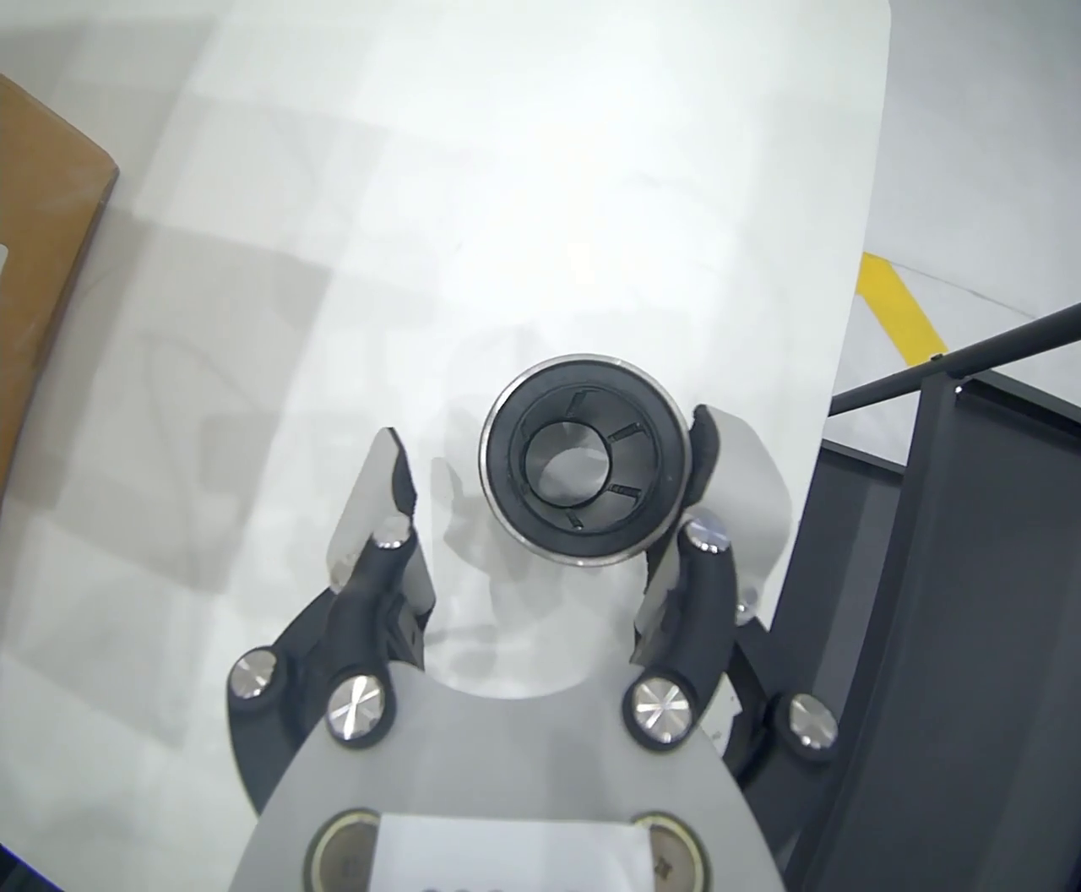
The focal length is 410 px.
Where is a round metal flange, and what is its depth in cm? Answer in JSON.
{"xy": [583, 459], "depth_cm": 15.7}
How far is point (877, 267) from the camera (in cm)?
80.4
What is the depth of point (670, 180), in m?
0.176
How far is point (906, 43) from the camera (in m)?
0.865
